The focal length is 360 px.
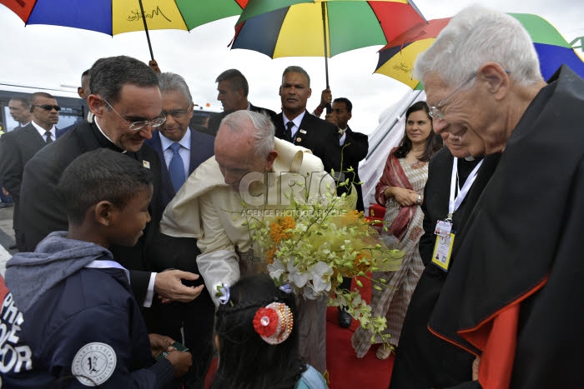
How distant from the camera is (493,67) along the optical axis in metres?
1.08

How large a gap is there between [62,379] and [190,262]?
1.04 metres

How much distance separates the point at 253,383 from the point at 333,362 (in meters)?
2.02

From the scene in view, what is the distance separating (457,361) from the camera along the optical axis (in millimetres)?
1692

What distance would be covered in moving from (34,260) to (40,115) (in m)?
5.24

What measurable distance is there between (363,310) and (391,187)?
2.05 metres

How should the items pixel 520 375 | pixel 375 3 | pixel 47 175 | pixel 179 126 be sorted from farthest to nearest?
1. pixel 375 3
2. pixel 179 126
3. pixel 47 175
4. pixel 520 375

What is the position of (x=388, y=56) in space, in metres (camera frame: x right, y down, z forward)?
(1.35, -1.94, 5.03)

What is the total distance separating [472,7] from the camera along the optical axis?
1.22m

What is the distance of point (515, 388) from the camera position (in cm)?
95

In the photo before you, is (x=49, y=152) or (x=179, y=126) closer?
(x=49, y=152)

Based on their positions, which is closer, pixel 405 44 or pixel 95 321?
pixel 95 321

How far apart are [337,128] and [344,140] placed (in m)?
0.50

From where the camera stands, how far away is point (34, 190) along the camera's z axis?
169 cm

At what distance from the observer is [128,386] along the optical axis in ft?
4.18

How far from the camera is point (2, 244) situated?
5.81 m

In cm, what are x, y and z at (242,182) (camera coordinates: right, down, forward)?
(-28, -7, 200)

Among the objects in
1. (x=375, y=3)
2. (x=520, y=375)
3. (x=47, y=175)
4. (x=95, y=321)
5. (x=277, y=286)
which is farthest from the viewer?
(x=375, y=3)

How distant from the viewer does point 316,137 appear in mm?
3656

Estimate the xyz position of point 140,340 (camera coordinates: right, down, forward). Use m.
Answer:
(-0.61, 0.58, 1.44)

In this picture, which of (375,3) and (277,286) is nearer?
(277,286)

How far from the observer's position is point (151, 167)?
90.3 inches

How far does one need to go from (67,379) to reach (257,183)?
127 cm
